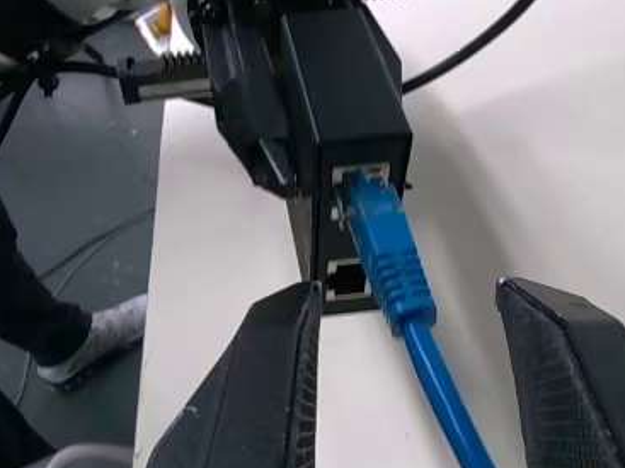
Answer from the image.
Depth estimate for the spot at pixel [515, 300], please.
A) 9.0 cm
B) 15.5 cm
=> A
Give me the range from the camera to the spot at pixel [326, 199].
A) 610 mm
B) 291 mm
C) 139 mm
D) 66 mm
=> C
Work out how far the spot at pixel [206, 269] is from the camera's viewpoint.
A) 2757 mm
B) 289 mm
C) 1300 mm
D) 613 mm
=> B
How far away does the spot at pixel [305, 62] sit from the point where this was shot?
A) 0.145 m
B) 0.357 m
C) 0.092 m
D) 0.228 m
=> A
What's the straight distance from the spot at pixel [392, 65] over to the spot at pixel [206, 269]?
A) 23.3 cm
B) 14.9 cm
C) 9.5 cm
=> B
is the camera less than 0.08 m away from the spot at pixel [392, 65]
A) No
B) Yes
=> A
